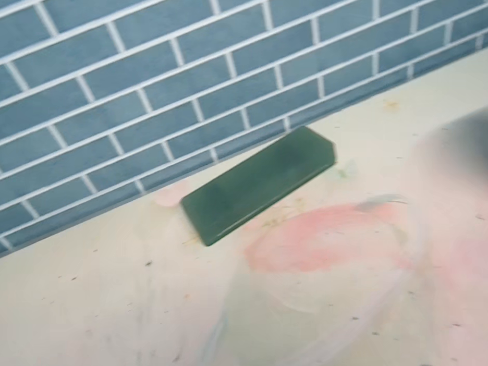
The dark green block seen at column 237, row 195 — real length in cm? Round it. 21 cm
